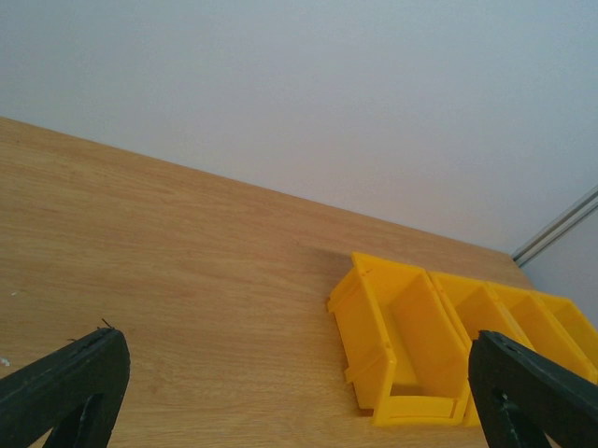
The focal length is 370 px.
please estimate depth for the point at (399,98)
Measure in m. A rough figure will do. Digits only.
0.54
From the camera, how far is the point at (79,422) in m? A rough figure will do. Digits only.
0.08
How much distance separates the camera from the point at (449,77) in m? A rough figure will do. Digits only.
0.53
how far away is the point at (106,287) from the camera in this shot
Measure in m. A rough figure will do. Digits only.
0.35
Can you tell how far the point at (332,287) is from the camera in m? A rough figure will do. Digits only.
0.50
Please report the distance between the lens and the point at (121,426). Measure in m. A rough figure will do. Digits only.
0.28
